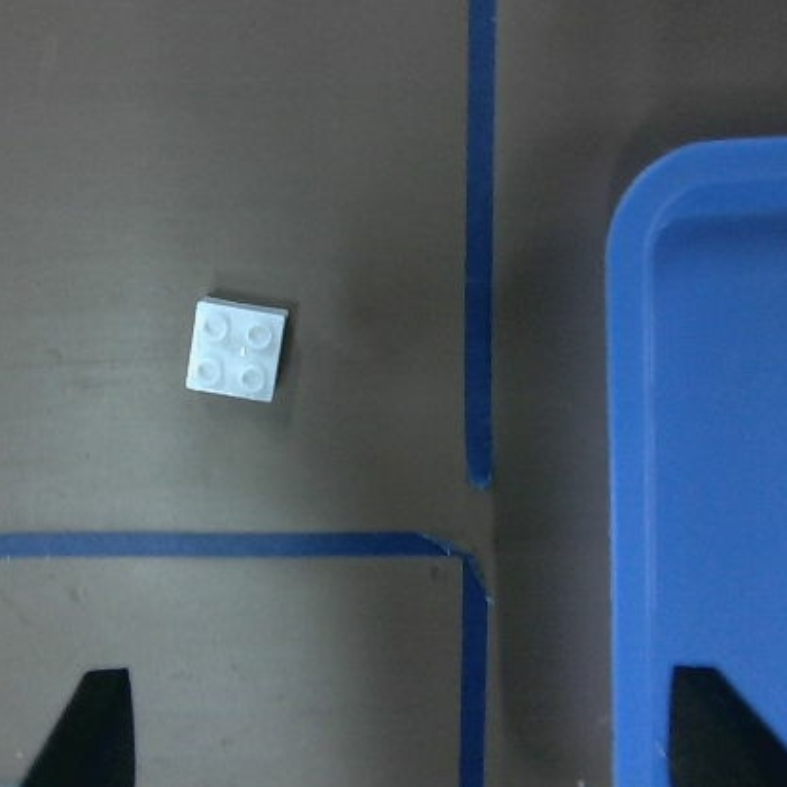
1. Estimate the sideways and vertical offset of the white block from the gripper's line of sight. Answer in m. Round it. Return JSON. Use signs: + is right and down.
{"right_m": -0.05, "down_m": -0.05}
